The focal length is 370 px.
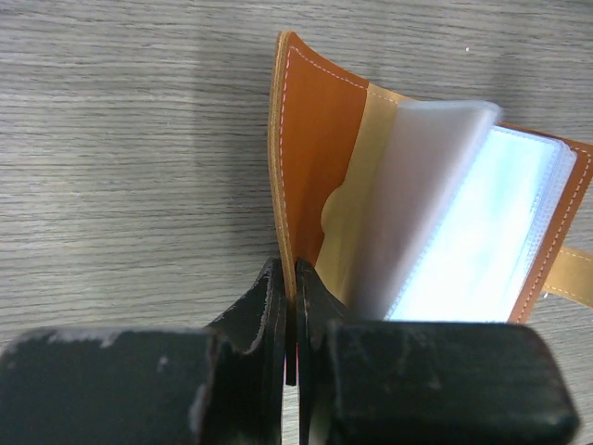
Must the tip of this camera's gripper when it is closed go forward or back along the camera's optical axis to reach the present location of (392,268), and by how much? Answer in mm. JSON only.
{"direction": "back", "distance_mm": 30}

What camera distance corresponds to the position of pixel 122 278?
14.2cm

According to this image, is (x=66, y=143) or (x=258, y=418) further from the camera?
(x=66, y=143)

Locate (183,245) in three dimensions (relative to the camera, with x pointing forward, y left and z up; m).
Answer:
(0.144, 0.045, -0.008)

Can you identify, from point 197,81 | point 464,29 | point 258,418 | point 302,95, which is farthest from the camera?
point 464,29

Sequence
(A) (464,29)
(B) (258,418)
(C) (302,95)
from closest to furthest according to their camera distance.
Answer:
(B) (258,418)
(C) (302,95)
(A) (464,29)

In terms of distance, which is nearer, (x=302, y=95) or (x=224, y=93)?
(x=302, y=95)

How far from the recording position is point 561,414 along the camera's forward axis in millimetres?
29

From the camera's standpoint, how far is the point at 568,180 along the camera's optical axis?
14.2cm

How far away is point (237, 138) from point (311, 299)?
0.234ft

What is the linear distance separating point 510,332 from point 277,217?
0.246ft

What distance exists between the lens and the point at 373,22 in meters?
0.139

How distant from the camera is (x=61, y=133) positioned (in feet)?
0.401

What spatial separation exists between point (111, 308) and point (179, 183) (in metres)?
0.057

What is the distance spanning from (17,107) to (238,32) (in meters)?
0.077

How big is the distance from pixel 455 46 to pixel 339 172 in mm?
73

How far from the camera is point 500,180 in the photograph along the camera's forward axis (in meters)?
0.137

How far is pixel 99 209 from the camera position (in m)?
0.132

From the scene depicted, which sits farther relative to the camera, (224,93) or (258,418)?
(224,93)

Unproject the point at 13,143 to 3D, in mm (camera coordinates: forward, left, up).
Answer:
(120, 95, 27)

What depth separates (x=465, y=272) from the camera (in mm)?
144

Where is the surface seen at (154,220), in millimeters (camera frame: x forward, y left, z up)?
(139, 55, 2)

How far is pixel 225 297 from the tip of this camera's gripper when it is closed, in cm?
3.1

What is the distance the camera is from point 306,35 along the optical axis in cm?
13.4

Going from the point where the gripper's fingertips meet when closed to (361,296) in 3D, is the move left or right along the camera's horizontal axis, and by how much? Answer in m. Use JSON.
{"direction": "right", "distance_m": 0.027}

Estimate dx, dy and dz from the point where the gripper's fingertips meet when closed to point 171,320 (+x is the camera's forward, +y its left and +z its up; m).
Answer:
(0.003, 0.049, -0.022)

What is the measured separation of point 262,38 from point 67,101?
0.070 m
